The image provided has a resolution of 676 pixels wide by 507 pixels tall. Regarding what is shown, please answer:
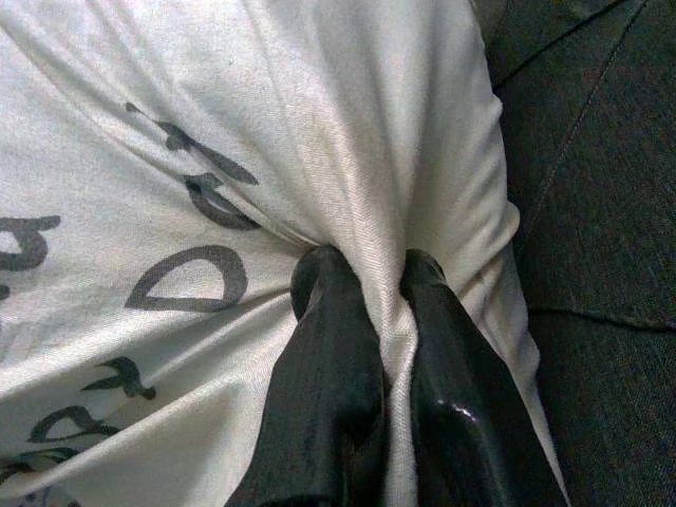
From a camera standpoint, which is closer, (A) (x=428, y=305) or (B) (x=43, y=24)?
(A) (x=428, y=305)

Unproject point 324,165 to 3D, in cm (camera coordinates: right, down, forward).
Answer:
(-0.3, -1.6, 7.9)

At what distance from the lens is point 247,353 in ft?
0.355

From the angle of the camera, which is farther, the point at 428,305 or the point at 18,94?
the point at 18,94

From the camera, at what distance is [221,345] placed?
108 mm

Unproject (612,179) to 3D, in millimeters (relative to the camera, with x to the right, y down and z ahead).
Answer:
(160, -43, 255)

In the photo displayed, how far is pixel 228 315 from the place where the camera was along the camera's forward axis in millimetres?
108

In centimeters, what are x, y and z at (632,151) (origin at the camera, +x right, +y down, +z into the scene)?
(16.6, -5.7, 24.6)

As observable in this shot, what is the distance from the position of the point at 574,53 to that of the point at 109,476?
387 mm

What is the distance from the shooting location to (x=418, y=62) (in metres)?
0.102

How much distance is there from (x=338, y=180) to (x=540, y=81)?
1.183 ft

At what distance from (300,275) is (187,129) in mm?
44

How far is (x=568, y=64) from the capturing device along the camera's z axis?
33.3 centimetres

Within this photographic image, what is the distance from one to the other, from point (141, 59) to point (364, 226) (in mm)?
68

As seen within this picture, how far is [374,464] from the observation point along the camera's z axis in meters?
0.062

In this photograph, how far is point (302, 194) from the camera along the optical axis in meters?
0.088

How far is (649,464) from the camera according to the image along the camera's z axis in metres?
0.186

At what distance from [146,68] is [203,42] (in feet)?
0.055

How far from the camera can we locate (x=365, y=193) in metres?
0.074

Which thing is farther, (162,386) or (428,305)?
(162,386)
